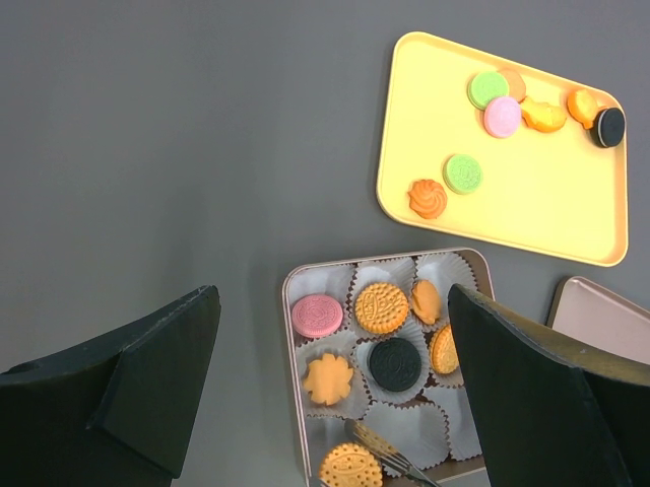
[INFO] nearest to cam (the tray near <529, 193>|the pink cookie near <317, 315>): the pink cookie
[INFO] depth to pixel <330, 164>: 0.393 metres
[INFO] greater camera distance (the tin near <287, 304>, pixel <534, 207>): pixel <534, 207>
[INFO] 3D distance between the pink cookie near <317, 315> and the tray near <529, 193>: 0.283 metres
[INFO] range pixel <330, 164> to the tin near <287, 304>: 0.148 metres
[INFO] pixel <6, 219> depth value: 0.318 metres
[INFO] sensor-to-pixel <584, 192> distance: 0.463 metres
